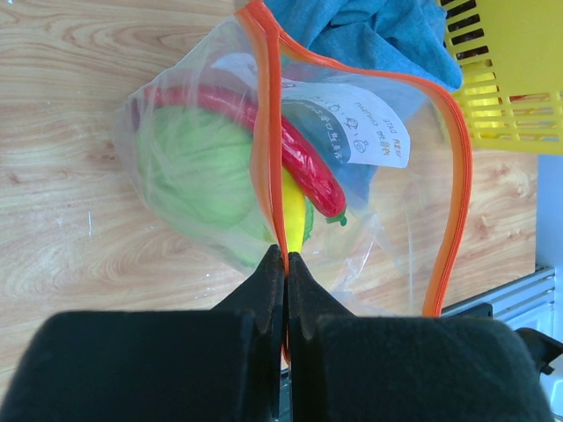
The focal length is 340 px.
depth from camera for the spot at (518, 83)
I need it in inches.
14.0
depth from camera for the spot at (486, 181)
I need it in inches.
22.0
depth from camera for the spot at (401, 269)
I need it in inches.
19.4
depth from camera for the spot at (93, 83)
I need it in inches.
11.8
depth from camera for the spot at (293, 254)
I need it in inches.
5.4
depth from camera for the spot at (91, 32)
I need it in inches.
11.6
